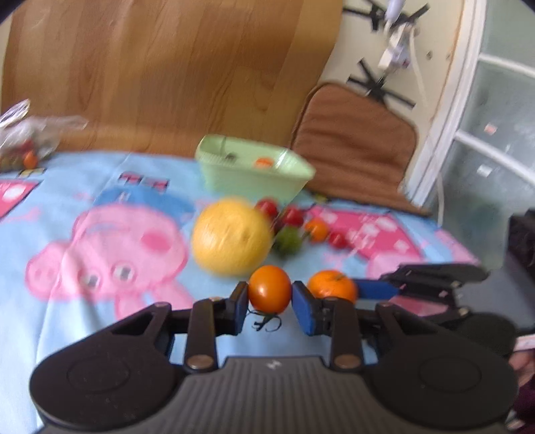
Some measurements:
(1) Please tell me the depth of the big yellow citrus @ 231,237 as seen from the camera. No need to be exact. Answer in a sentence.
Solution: Relative to the camera, the big yellow citrus @ 231,237 sits at a depth of 19 cm.
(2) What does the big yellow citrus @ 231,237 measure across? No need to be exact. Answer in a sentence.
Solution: The real-world width of the big yellow citrus @ 231,237 is close to 6 cm.
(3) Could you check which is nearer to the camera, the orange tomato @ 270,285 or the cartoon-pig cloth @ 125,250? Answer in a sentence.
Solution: Of the orange tomato @ 270,285 and the cartoon-pig cloth @ 125,250, the lower depth value goes to the orange tomato.
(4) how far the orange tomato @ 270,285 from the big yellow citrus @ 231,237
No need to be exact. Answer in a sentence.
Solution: The Euclidean distance from the orange tomato @ 270,285 to the big yellow citrus @ 231,237 measures 6 cm.
